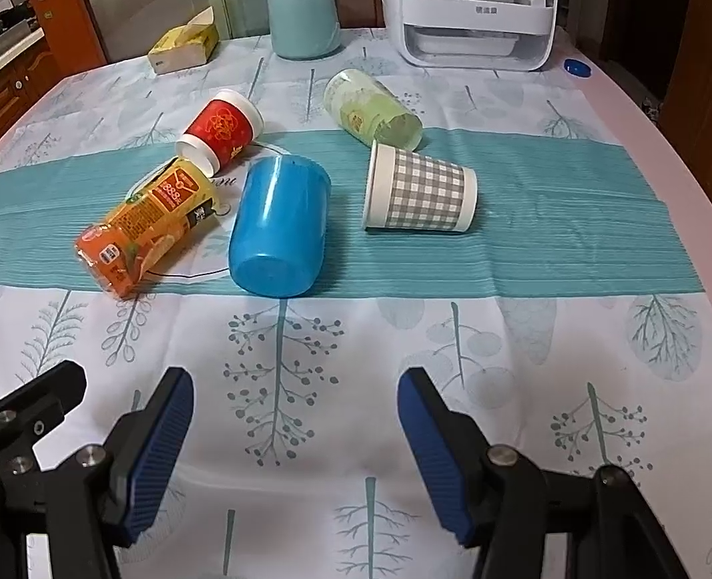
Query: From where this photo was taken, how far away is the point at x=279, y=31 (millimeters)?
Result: 530
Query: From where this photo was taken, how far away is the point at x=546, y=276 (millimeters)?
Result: 311
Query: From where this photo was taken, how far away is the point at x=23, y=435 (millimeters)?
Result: 86
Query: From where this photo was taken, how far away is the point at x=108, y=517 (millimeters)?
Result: 60
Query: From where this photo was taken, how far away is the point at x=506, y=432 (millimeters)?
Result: 241
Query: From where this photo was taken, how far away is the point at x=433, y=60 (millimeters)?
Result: 528
